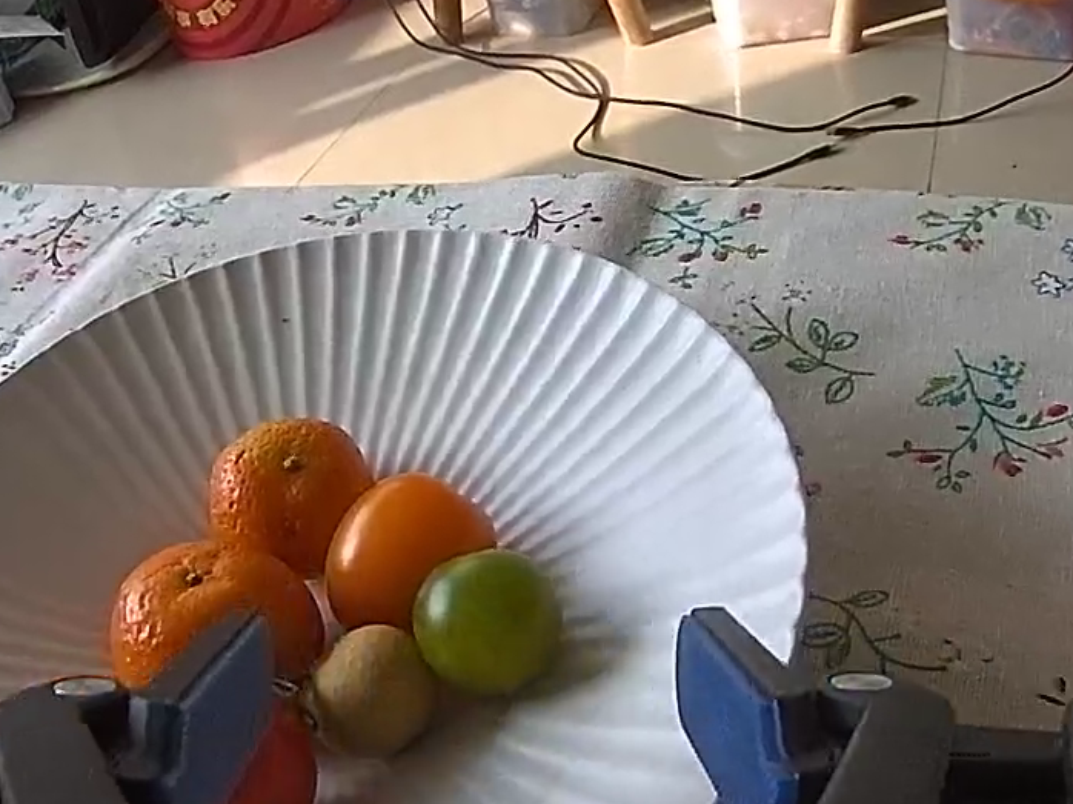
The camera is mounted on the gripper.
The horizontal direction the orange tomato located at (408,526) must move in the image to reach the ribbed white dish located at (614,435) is right.
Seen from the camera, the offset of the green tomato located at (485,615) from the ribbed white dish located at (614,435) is 27 mm left, 30 mm down and 38 mm back.
